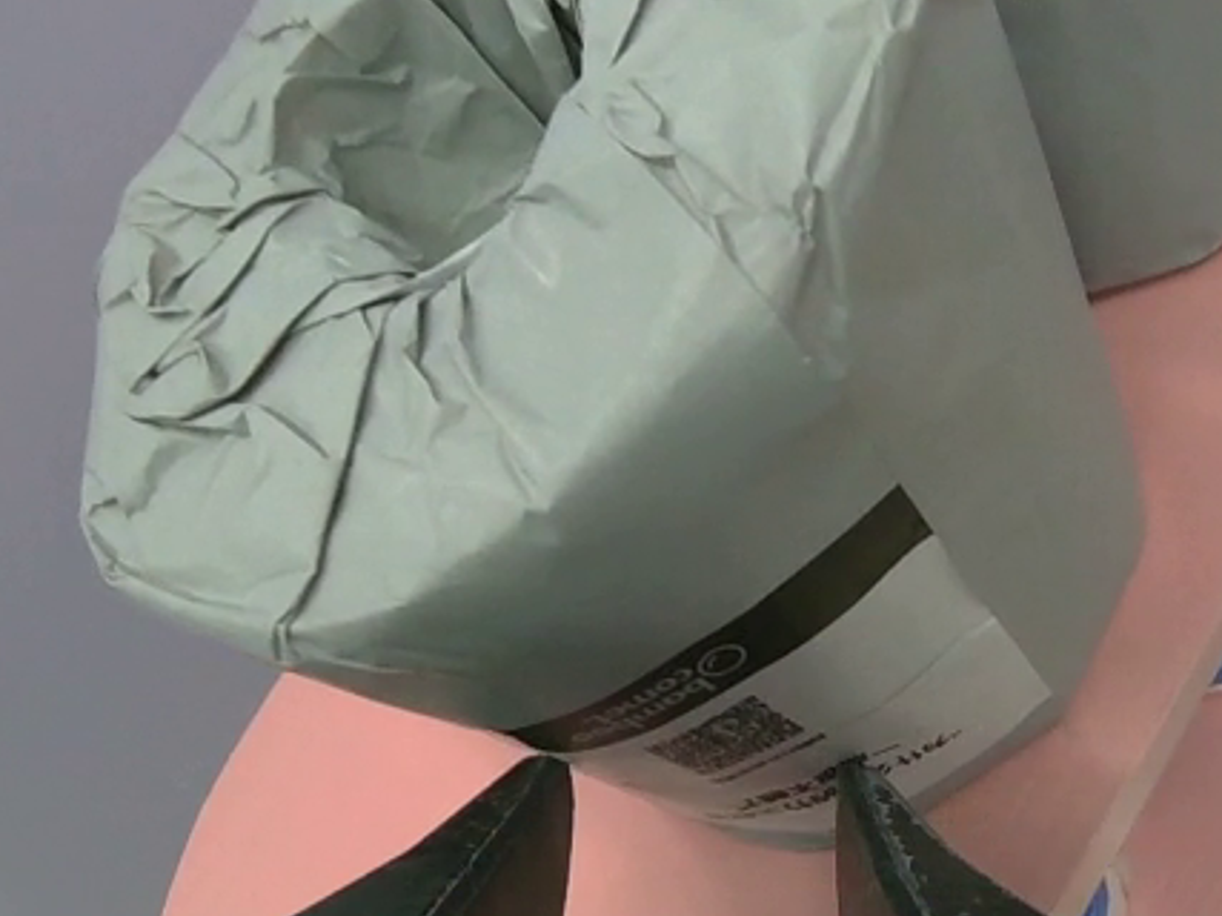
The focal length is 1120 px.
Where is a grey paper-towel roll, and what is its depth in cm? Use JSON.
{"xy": [602, 376], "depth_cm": 8.8}
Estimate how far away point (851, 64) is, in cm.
8.7
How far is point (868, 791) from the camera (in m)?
0.13
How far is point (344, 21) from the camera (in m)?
0.12
